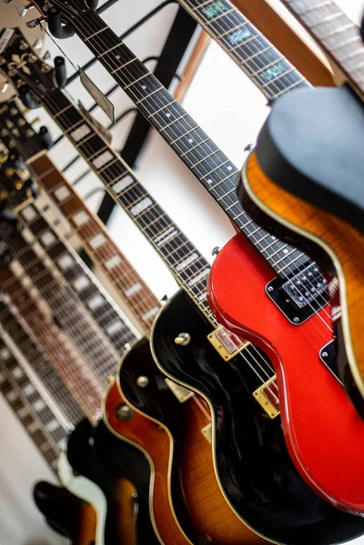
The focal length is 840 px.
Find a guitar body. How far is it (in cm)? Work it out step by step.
Pixel: (114, 482)
Opposite edges: (84, 421), (142, 541)
Size in the image = sqrt((142 - 84)^2 + (541 - 421)^2) = 133 px
True size: about 25.5 cm
Depth = focal length * true size / size in the image = 840 * 25.5 / 133 = 161.1 cm
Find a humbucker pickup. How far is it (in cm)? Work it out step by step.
Pixel: (307, 286)
Opposite edges: (289, 295), (323, 277)
Size in the image = sqrt((323 - 289)^2 + (295 - 277)^2) = 38 px
True size: about 5.8 cm
Depth = focal length * true size / size in the image = 840 * 5.8 / 38 = 128.2 cm
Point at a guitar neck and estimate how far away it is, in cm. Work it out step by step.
Pixel: (179, 137)
Opposite edges: (77, 17), (290, 273)
Size in the image = sqrt((290 - 77)^2 + (273 - 17)^2) = 333 px
True size: about 55.0 cm
Depth = focal length * true size / size in the image = 840 * 55.0 / 333 = 138.7 cm
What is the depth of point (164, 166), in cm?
182.6
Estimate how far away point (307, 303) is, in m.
1.25
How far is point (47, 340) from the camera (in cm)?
192.9
